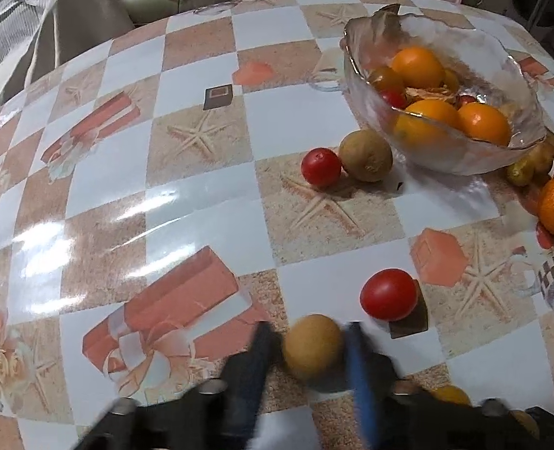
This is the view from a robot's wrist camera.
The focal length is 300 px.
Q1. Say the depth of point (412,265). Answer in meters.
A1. roughly 0.13 meters

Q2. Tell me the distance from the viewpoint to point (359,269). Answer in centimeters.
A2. roughly 13 centimeters

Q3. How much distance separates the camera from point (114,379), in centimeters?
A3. roughly 12 centimeters

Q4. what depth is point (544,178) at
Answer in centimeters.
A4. roughly 14 centimeters

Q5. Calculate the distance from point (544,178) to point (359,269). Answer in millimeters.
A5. roughly 155 millimeters

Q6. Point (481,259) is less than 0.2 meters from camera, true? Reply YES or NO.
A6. YES

